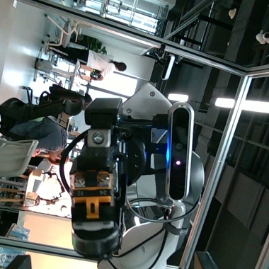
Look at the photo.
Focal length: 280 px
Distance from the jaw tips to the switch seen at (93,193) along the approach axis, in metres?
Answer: 0.159 metres from the fingertips.
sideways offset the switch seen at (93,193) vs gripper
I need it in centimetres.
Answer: Something like 3.5 centimetres to the left.
